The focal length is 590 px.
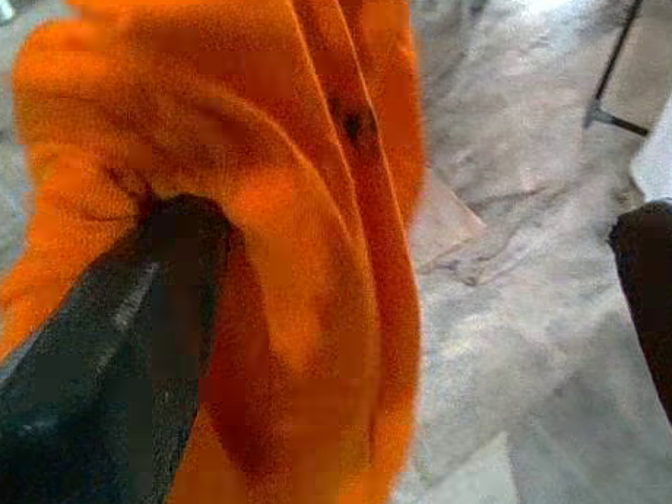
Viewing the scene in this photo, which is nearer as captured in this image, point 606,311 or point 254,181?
point 254,181

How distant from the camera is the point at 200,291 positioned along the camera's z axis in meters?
0.082

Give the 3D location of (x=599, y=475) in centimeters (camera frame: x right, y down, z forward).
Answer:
(38.1, 32.2, 84.1)

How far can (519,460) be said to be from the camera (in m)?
0.859

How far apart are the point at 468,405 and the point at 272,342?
865 millimetres

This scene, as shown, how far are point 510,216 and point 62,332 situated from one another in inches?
44.28

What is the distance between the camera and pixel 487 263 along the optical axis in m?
1.062

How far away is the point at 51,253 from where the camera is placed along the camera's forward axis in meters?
0.090

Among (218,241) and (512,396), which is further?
(512,396)

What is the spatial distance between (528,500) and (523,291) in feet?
1.128

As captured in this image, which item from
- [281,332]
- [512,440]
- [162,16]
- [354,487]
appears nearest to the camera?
[162,16]

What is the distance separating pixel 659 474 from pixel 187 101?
0.962 m

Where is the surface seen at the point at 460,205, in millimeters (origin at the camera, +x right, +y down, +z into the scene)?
(249, -94, 1149)

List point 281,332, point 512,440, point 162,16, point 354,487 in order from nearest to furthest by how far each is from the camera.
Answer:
point 162,16 → point 281,332 → point 354,487 → point 512,440

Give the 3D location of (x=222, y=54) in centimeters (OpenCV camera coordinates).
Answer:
(-1.6, -2.8, 8.4)

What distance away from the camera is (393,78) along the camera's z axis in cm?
13.6

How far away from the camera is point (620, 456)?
85.4cm

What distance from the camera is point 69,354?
0.206 ft

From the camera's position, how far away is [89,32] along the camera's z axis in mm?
84

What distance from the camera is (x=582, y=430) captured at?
877mm

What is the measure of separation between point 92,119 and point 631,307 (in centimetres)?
9.0

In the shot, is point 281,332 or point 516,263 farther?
point 516,263

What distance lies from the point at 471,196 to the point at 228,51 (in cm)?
112.1
